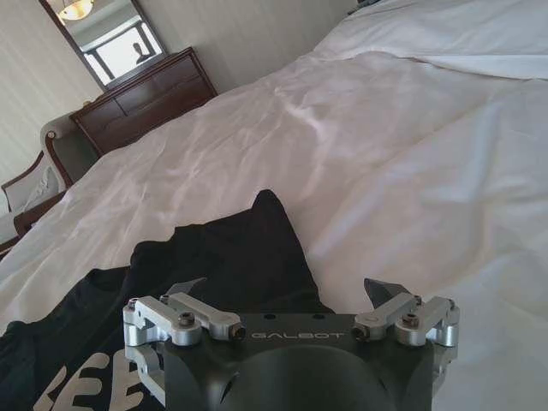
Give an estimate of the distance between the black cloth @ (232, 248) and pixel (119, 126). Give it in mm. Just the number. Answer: 2779
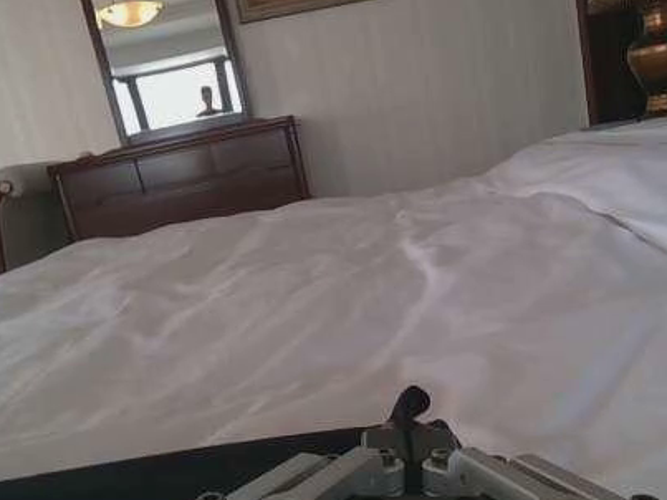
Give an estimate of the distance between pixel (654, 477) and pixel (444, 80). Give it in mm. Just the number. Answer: 3348
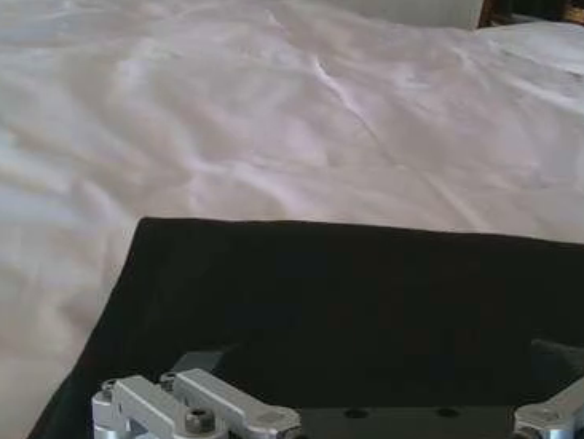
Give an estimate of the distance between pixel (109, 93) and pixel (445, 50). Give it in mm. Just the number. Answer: 832
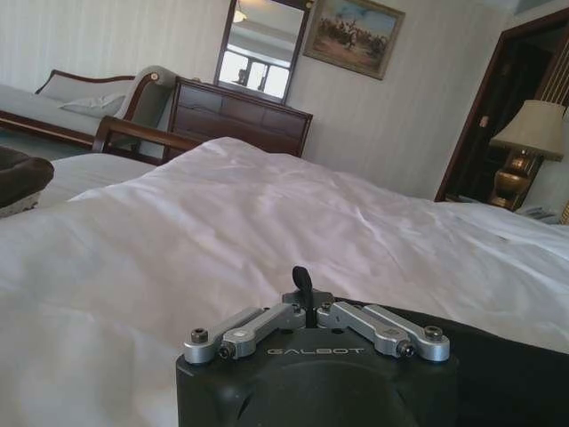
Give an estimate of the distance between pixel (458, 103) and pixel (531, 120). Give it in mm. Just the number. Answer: 1354
